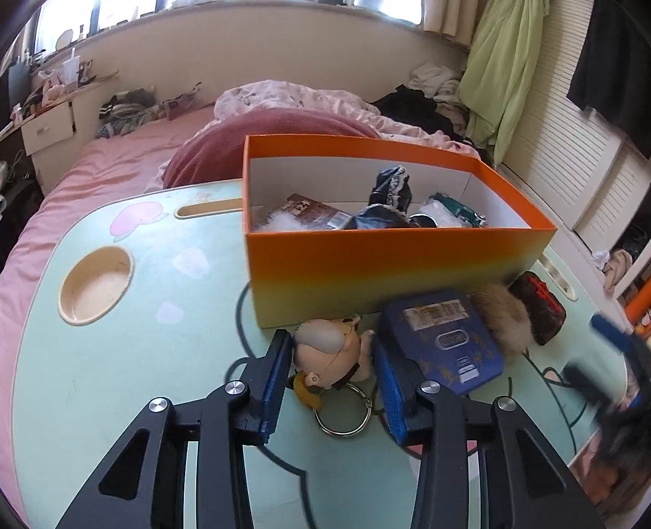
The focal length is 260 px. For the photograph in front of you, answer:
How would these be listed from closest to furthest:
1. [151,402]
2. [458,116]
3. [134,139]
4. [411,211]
[151,402]
[411,211]
[134,139]
[458,116]

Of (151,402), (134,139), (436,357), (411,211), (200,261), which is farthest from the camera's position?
(134,139)

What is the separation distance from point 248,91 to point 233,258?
0.615 meters

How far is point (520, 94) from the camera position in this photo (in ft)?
2.136

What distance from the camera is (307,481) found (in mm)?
87

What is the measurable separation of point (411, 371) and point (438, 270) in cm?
7.0

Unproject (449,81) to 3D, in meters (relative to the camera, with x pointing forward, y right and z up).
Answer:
(0.968, 0.615, 0.925)

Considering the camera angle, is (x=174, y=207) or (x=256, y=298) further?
(x=174, y=207)

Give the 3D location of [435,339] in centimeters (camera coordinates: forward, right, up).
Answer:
(12.6, 5.8, -4.0)

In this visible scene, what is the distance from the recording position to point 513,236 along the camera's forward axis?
0.136m

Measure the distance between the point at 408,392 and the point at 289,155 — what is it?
18.3cm

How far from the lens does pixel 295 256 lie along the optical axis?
104 millimetres

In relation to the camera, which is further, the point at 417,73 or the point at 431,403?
the point at 417,73

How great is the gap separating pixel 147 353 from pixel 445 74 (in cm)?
150.6

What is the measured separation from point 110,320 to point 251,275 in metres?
0.114

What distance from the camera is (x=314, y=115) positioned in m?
0.305

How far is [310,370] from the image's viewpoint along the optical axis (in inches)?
4.20

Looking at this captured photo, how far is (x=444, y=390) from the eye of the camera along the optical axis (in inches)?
2.81

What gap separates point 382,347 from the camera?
0.100 m

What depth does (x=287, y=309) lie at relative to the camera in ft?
0.433

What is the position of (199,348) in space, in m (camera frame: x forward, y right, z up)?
(0.126, -0.070, -0.046)

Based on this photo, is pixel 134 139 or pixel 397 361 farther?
pixel 134 139

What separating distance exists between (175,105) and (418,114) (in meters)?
1.103
